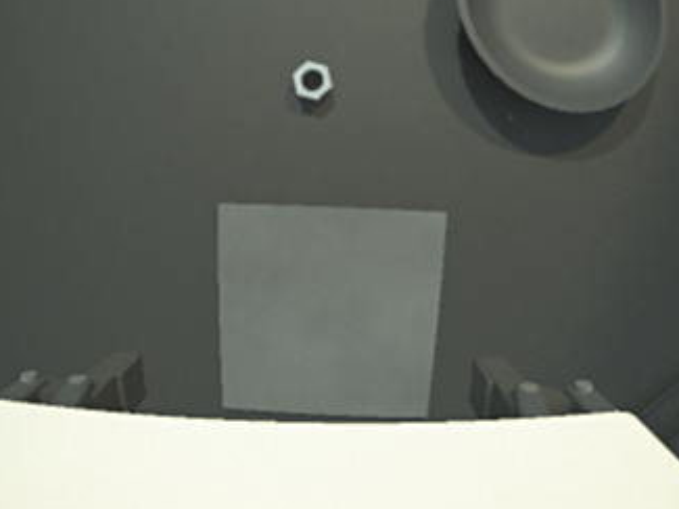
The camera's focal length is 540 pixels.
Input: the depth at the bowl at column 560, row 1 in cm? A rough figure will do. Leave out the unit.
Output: 19
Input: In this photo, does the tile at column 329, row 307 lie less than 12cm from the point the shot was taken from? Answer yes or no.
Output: no
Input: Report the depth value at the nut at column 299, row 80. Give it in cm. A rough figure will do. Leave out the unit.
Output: 19
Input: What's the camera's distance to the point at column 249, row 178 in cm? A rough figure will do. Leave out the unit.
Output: 21
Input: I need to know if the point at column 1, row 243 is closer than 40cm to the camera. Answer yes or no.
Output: yes
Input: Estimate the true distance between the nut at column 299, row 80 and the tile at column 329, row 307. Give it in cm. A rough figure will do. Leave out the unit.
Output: 9
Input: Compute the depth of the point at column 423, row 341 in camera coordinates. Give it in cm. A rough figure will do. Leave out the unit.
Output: 22
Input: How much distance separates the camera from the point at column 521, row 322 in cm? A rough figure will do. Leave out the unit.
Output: 22
